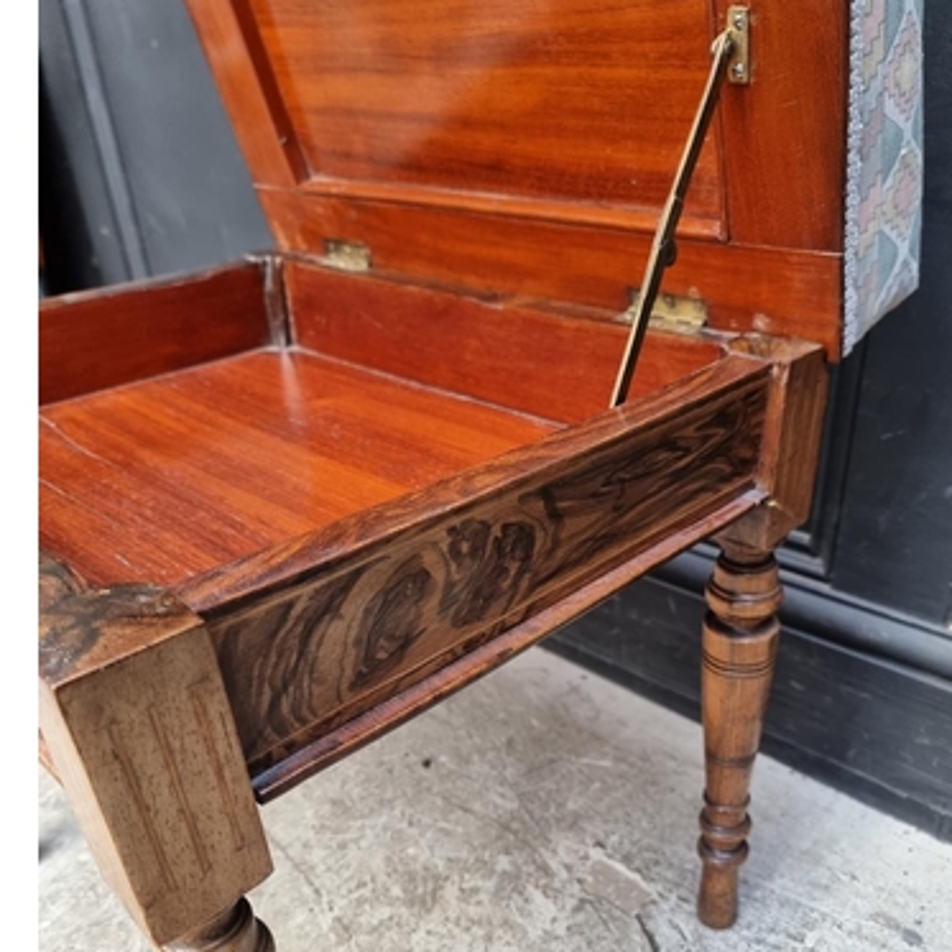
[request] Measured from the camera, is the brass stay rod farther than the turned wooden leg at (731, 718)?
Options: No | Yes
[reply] No
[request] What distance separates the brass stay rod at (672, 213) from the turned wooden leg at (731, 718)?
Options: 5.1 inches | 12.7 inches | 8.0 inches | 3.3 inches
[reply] 12.7 inches
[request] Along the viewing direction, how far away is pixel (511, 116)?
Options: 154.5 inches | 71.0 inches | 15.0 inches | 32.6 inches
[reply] 32.6 inches
